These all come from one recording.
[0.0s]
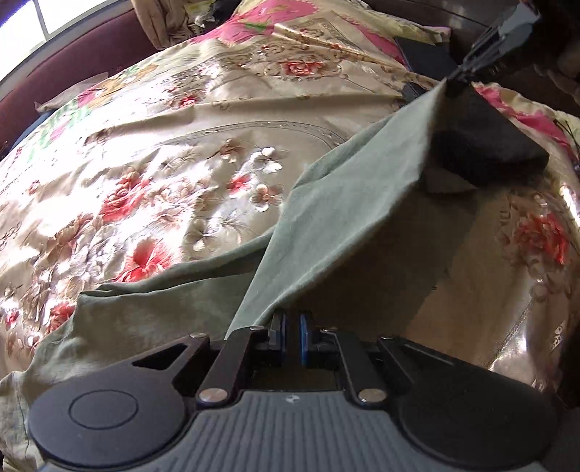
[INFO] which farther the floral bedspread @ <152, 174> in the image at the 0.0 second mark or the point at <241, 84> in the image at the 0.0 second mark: point at <241, 84> in the image at the 0.0 second mark
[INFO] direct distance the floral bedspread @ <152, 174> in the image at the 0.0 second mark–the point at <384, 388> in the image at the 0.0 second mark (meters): 0.394
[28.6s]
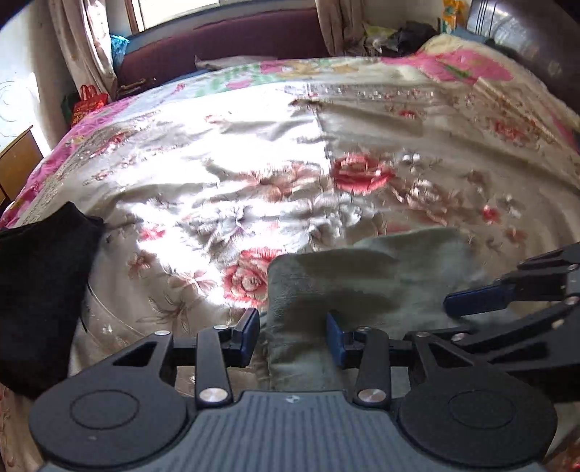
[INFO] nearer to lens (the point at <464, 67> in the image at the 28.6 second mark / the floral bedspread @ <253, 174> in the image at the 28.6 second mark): floral bedspread @ <253, 174> in the image at the 28.6 second mark
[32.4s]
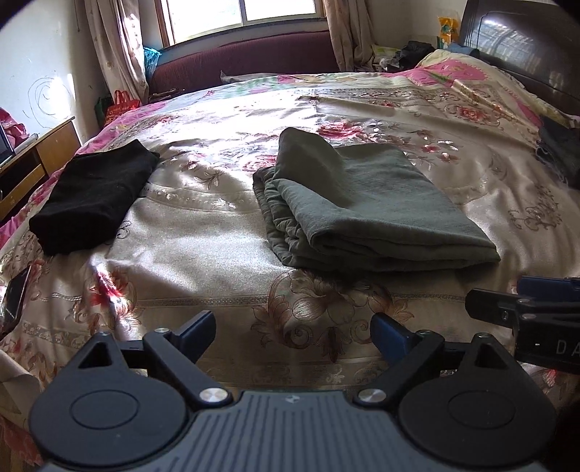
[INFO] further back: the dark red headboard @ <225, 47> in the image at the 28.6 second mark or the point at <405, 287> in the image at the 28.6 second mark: dark red headboard @ <225, 47> in the image at the 28.6 second mark
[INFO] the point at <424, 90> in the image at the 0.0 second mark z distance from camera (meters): 0.329
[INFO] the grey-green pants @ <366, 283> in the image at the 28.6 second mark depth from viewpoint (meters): 0.184
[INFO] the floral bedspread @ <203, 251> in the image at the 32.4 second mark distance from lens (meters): 0.245
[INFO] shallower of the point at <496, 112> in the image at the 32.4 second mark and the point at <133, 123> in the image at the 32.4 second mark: point at <496, 112> in the image at the 32.4 second mark
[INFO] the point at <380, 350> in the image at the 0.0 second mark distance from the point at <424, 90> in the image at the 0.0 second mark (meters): 0.414
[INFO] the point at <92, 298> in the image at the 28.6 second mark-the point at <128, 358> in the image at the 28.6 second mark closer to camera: point at <128, 358> in the image at the 28.6 second mark
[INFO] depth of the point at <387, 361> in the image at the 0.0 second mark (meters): 0.080
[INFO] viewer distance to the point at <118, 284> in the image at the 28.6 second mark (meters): 0.234
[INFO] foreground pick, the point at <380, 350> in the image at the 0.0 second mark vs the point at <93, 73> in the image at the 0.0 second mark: point at <380, 350> in the image at the 0.0 second mark
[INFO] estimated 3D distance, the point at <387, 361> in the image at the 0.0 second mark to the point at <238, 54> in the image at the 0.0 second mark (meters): 0.757
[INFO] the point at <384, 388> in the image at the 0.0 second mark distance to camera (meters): 0.061
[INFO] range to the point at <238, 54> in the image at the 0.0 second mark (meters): 0.565
